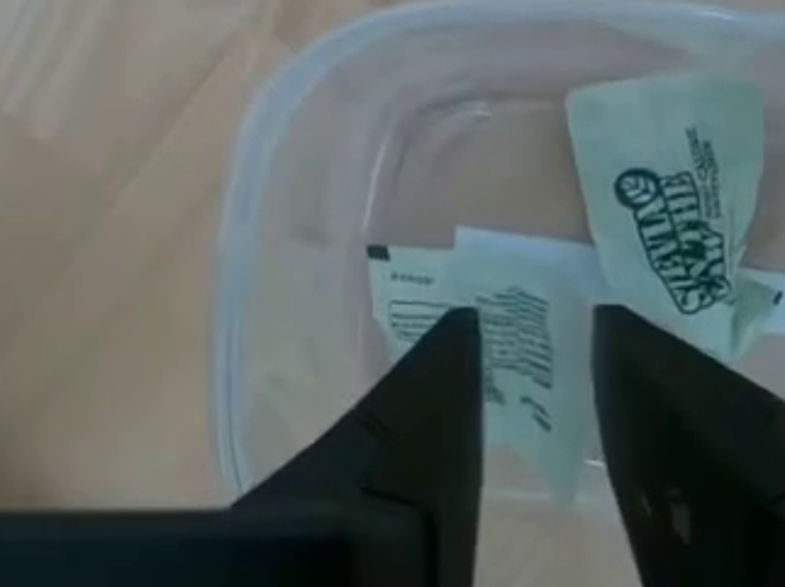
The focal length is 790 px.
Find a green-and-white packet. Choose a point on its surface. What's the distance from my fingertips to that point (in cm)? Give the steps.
Where the fingertips would meet: pixel (530, 332), depth ≈ 11.0 cm
Green-and-white packet: pixel (664, 127), depth ≈ 13.3 cm
Ahead = object depth - fingertip depth = 13.3 - 11.0 = 2.3 cm
Right of the fingertips ≈ 2.5 cm
Down from the fingertips ≈ -3.0 cm
Straight-line distance = sqrt(ahead^2 + right^2 + down^2) = sqrt(2.3^2 + 2.5^2 + (-3.0)^2) = 4.5 cm
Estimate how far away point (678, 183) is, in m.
0.13
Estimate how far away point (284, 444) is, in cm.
17.3
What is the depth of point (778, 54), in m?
0.15
